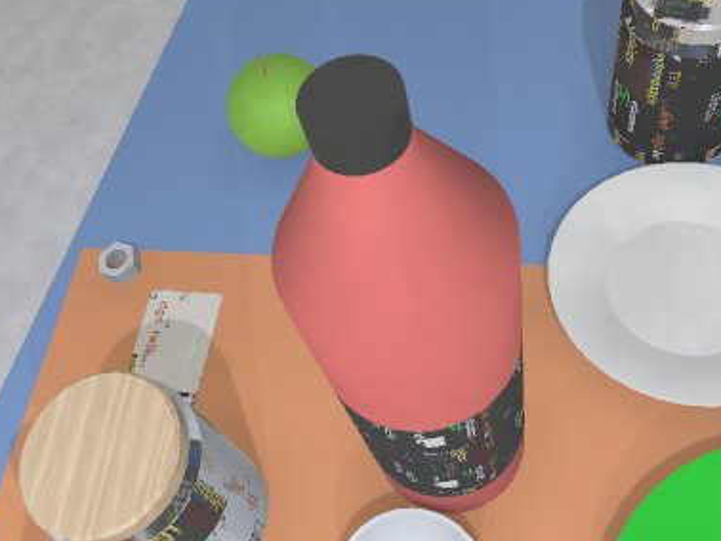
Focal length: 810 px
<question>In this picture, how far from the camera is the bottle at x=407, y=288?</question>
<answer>Looks like 24.7 centimeters.</answer>
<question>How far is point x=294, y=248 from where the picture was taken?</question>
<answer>About 26.1 centimeters from the camera.</answer>
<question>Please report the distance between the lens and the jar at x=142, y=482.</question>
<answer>Depth: 35.6 centimeters.</answer>
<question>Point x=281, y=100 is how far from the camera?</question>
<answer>Roughly 55.0 centimeters from the viewpoint.</answer>
